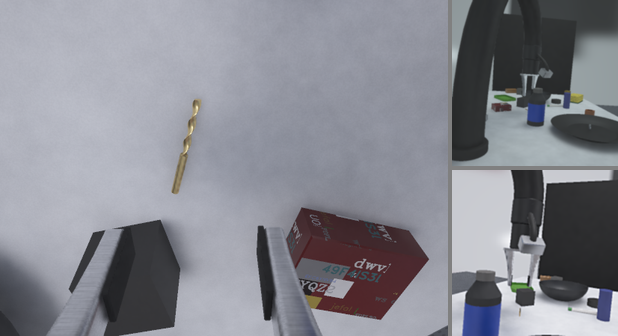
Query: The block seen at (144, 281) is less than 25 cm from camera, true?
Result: yes
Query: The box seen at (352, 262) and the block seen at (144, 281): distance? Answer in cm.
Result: approximately 10.5 cm
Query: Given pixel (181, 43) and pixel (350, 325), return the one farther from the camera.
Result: pixel (350, 325)
